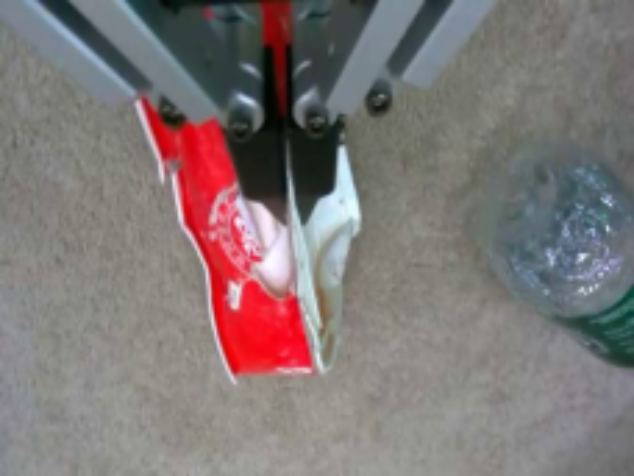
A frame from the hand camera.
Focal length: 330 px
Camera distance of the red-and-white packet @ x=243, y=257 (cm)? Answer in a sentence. The distance from the camera to the red-and-white packet @ x=243, y=257 comes out to 14.8 centimeters.
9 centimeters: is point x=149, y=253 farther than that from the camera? yes
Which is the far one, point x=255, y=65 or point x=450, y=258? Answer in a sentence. Between point x=255, y=65 and point x=450, y=258, the one lying at greater depth is point x=450, y=258.
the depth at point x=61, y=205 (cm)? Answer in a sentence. The camera is separated from point x=61, y=205 by 17.6 centimeters.
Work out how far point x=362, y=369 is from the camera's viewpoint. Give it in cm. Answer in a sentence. Point x=362, y=369 appears at a camera distance of 21.9 centimeters.
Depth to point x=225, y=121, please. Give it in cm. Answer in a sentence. Point x=225, y=121 lies at roughly 8.7 centimeters from the camera.
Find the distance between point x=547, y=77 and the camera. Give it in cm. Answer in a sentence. The scene depth at point x=547, y=77 is 15.8 centimeters.
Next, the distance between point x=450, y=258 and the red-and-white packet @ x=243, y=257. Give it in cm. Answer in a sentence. The direct distance between point x=450, y=258 and the red-and-white packet @ x=243, y=257 works out to 12.0 centimeters.
